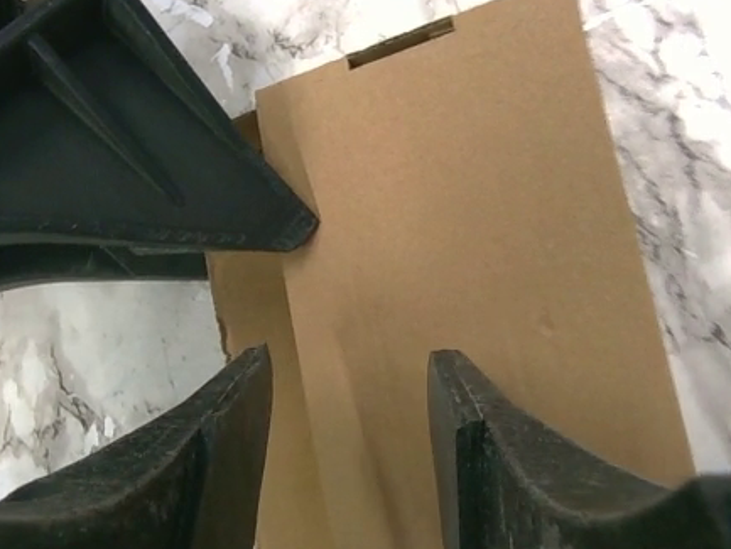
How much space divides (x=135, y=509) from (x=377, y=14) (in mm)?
208

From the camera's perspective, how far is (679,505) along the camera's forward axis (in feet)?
0.121

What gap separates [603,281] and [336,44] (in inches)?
5.63

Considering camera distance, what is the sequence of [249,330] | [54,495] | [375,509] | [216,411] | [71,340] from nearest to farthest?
[54,495] → [216,411] → [375,509] → [249,330] → [71,340]

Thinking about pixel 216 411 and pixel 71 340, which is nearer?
pixel 216 411

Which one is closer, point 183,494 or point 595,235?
point 183,494

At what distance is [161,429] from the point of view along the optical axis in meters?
0.096

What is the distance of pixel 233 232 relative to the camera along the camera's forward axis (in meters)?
0.168

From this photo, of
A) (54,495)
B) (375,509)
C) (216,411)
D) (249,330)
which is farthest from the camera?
(249,330)

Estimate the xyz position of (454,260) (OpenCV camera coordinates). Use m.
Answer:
(0.022, -0.003, 0.161)

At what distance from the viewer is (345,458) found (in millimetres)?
173

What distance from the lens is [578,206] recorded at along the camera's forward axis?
0.147 meters

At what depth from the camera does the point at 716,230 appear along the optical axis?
0.621 feet

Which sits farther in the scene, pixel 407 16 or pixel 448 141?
pixel 407 16

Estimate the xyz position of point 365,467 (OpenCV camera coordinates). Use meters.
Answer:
(0.000, 0.049, 0.171)

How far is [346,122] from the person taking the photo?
17.5cm

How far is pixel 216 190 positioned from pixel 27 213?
43mm

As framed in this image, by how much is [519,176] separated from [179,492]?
107 millimetres

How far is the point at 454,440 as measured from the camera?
10.3 cm

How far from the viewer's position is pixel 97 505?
2.51 inches

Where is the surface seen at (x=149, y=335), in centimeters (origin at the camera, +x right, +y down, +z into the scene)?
(-8.6, 2.4, 26.8)

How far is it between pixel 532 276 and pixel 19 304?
24.2 cm
